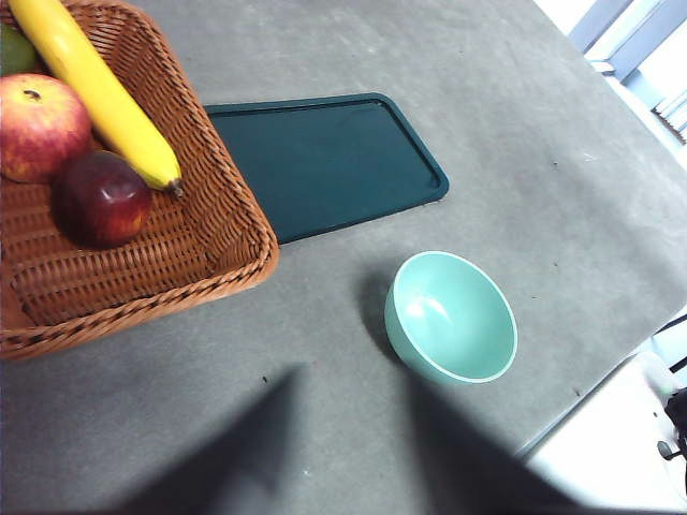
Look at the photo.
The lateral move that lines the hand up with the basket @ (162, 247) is 6 inches left.
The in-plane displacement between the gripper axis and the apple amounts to 8 inches left and 2 inches up.
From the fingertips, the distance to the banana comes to 14 inches.
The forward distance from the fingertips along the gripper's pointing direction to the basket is 10 inches.
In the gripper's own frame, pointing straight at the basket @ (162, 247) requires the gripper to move down.
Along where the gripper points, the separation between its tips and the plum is 8 inches.
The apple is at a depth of 13 inches.
